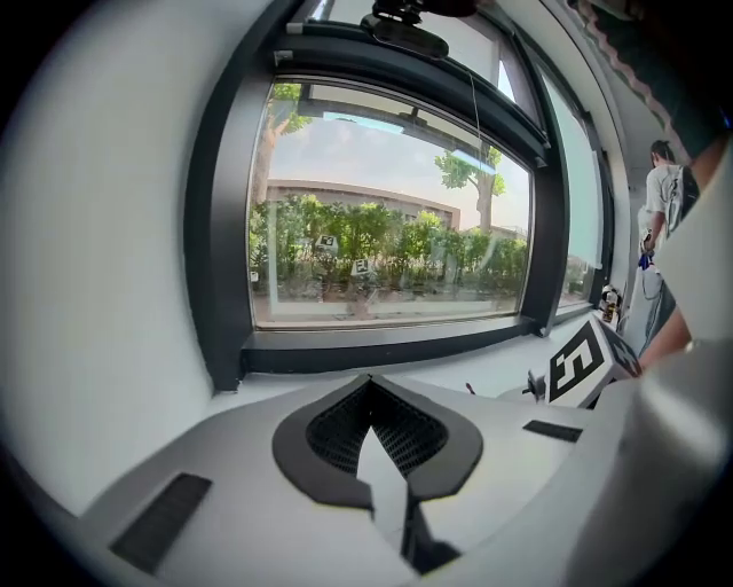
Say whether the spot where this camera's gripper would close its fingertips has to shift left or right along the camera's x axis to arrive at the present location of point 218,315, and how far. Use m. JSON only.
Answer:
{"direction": "left", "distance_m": 0.209}

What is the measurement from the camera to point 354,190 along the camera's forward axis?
1.069 feet

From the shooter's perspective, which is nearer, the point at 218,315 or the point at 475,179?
the point at 218,315

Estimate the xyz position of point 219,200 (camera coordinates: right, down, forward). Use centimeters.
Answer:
(-19.6, -12.2, 17.0)

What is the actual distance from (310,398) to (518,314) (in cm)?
76.3

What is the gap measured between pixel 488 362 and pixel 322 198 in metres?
0.516

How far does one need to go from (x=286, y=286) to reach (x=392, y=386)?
318 millimetres

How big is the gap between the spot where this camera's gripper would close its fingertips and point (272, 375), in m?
0.261

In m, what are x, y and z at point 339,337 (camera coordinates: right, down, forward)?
(-0.057, 0.089, 0.332)

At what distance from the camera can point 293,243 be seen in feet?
1.060

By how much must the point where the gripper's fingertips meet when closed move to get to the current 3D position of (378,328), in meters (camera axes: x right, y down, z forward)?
(0.015, 0.029, 0.277)

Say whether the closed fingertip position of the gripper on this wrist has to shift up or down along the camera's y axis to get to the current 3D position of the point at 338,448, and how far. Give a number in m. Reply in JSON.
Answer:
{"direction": "down", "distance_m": 0.026}

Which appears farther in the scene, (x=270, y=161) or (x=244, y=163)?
(x=270, y=161)

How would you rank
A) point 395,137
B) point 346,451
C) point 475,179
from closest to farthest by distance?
point 346,451 < point 395,137 < point 475,179

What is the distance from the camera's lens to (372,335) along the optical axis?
353 mm

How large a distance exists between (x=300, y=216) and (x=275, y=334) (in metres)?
0.241

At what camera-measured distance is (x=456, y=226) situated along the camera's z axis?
410 mm

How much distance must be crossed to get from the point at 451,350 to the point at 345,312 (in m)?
0.264

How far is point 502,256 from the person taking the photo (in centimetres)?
48.2

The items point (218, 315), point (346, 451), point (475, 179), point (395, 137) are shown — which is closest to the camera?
point (346, 451)

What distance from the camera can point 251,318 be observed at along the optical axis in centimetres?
30.7

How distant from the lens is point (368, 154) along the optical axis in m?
0.310

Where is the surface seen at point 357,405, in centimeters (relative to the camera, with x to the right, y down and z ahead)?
(-0.6, 6.3, 8.6)

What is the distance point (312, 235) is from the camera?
328mm

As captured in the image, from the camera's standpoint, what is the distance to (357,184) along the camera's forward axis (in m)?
0.324

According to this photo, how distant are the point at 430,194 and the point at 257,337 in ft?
1.608

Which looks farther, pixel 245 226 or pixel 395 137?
pixel 395 137
